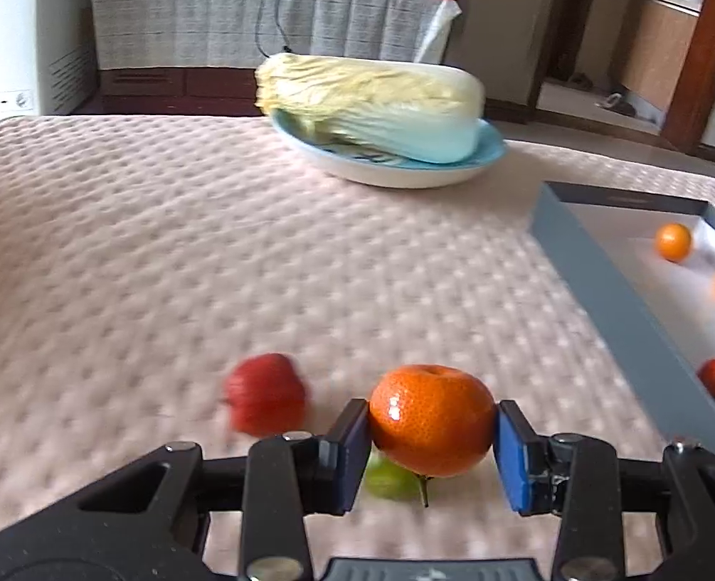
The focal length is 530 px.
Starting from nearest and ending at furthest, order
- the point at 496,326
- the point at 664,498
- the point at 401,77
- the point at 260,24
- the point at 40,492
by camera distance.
the point at 664,498 → the point at 40,492 → the point at 496,326 → the point at 401,77 → the point at 260,24

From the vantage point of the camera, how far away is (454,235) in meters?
0.362

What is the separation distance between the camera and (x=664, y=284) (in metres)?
0.338

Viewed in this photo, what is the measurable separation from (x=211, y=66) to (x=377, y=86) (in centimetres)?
142.7

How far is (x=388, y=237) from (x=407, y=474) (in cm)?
19.3

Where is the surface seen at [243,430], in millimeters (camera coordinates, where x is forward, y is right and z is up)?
(204, -46, -55)

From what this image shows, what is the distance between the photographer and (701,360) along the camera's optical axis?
27.2 cm

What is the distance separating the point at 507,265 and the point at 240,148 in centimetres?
24.6

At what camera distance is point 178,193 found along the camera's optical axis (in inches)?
14.54

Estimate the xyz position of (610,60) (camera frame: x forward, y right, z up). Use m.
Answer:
(3.097, 1.690, 1.601)

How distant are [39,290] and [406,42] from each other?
5.166 ft

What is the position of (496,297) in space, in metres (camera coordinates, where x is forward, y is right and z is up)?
(0.309, 0.083, -0.004)

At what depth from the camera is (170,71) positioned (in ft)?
5.290

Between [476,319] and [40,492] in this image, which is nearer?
[40,492]

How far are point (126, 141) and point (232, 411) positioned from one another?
1.100 feet

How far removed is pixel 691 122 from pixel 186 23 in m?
2.365

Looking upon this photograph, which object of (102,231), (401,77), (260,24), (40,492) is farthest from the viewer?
(260,24)

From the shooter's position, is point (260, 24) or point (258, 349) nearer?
point (258, 349)

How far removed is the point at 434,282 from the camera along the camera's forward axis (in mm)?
314

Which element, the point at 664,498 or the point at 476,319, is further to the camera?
the point at 476,319

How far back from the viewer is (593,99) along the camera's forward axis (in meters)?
2.861

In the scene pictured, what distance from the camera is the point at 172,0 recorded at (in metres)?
1.460

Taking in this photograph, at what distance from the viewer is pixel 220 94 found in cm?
166.4
